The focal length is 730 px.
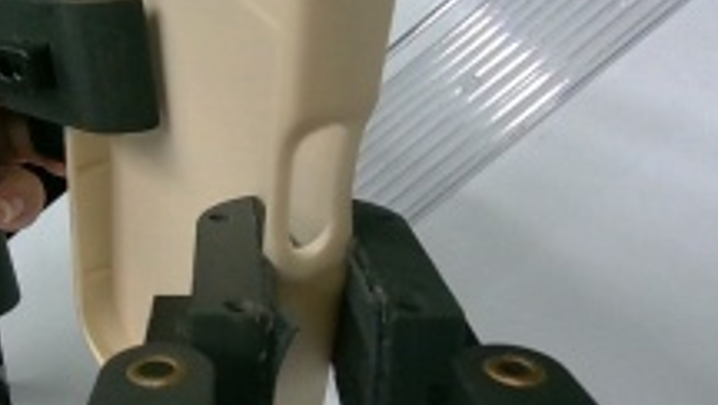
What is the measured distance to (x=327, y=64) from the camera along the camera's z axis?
7.4cm

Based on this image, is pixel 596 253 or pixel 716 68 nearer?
pixel 596 253

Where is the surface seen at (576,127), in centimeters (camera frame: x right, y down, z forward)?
(8.2, -2.9, 30.0)

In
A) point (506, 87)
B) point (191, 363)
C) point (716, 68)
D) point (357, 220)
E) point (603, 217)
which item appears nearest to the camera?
point (191, 363)

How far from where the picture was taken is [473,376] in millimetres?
71

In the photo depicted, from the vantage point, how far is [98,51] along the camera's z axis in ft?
0.375

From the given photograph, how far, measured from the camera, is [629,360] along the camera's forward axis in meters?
0.226

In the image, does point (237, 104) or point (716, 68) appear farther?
point (716, 68)

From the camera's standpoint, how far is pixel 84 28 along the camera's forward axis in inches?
4.44

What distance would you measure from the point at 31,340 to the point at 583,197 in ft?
0.960

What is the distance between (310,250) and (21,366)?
342mm

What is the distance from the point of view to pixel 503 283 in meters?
0.264

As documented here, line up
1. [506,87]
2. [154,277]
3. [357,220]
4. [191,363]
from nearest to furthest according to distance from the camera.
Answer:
[191,363] → [357,220] → [154,277] → [506,87]

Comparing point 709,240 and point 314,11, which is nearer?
point 314,11

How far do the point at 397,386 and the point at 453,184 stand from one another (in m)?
0.234

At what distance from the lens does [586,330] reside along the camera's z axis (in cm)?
23.9

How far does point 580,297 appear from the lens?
0.813 ft

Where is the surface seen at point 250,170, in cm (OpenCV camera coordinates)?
(-1.7, -0.5, 11.0)

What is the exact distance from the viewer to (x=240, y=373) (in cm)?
7.3

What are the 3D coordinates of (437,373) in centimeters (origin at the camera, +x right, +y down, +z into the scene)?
(0.8, 1.8, 7.8)

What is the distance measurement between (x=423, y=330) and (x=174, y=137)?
0.073m

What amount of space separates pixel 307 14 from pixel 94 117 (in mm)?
63

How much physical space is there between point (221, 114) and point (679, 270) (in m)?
0.173
